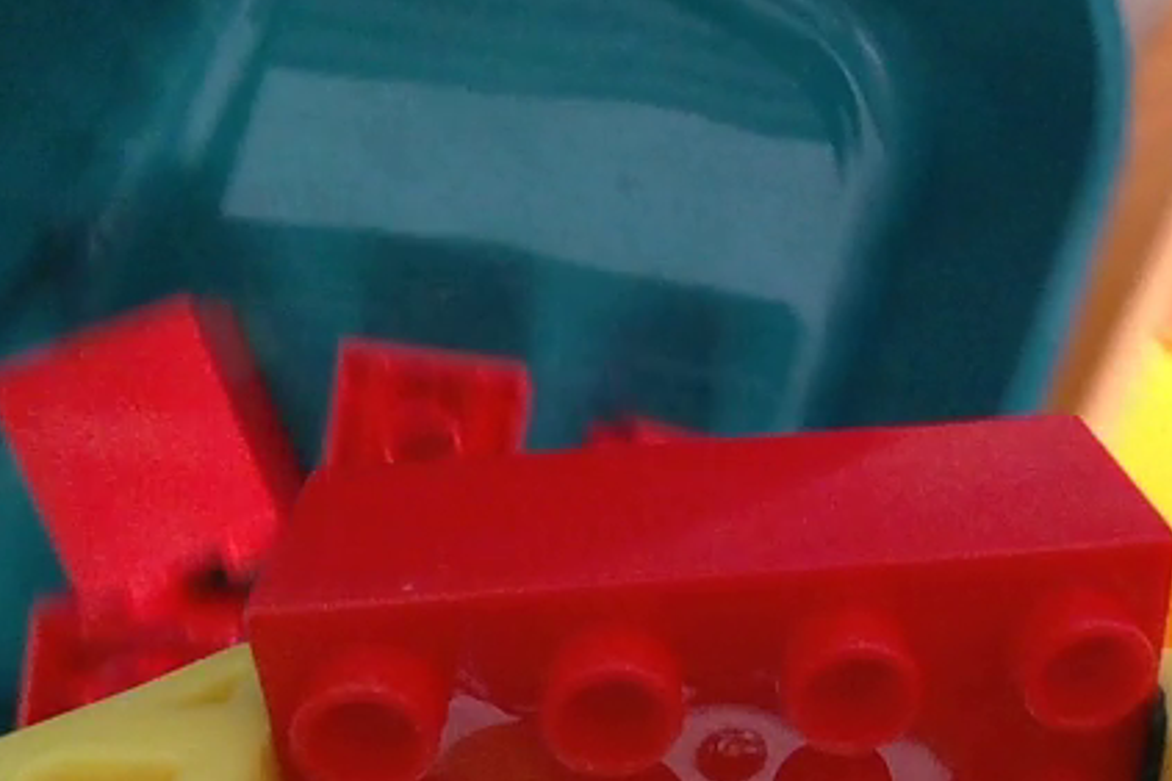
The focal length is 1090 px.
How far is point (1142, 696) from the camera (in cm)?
7.3
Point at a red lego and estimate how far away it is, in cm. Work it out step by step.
Location: (605, 690)
Opposite edges: (274, 722), (1155, 655)
Size in pixels = sqrt((1155 - 274)**2 + (722 - 655)**2) = 884 px
Actual size ~ 5.9 cm
Depth = focal length * actual size / size in pixels = 1090 * 5.9 / 884 = 7.3 cm
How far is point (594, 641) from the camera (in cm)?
7.0
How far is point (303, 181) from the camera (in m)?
0.204
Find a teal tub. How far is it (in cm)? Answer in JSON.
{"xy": [549, 1], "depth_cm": 21.4}
